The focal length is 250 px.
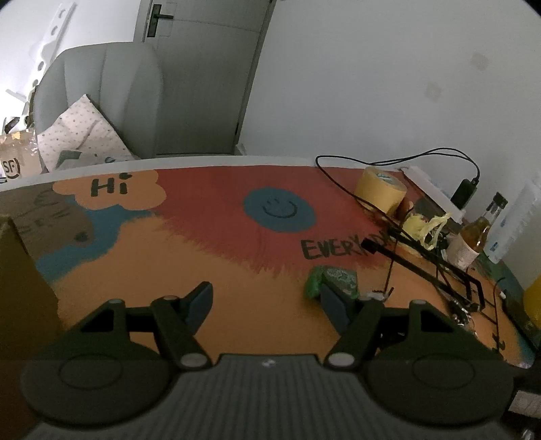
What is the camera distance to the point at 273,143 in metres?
1.47

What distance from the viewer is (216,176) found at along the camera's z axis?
343 millimetres

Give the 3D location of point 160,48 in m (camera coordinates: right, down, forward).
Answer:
(-0.674, -1.122, 1.195)

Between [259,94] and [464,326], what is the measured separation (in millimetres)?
1706

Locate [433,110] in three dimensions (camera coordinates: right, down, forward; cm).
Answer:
(51.2, -35.8, 59.0)

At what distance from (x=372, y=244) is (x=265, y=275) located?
0.14 metres

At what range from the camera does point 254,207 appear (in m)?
0.31

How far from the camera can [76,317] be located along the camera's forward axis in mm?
147

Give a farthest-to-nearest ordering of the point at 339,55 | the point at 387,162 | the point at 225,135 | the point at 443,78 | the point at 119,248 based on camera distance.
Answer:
the point at 225,135 > the point at 339,55 > the point at 387,162 > the point at 443,78 > the point at 119,248

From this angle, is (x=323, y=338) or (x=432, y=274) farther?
(x=432, y=274)

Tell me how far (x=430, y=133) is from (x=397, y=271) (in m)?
0.59

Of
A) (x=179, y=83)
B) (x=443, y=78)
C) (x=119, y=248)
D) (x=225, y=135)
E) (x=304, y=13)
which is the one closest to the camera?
(x=119, y=248)

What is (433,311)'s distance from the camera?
0.259 feet

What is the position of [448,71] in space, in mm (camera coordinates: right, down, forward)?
(545, -465, 500)

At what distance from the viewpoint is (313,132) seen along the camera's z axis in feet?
3.71

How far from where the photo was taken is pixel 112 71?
60.9 cm

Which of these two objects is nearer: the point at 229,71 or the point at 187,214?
the point at 187,214

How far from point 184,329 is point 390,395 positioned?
0.210ft

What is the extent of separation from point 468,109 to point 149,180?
0.79 meters

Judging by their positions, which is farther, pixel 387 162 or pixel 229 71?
pixel 229 71

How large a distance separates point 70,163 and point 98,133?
0.15m

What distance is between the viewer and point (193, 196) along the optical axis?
29.7cm

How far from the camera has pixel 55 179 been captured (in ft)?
0.83
